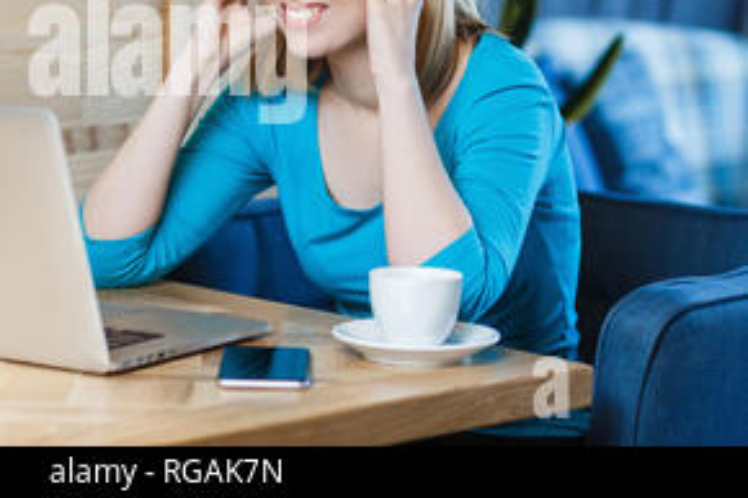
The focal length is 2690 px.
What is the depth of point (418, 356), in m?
2.47
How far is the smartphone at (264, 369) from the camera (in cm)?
244.2
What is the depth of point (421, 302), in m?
2.48
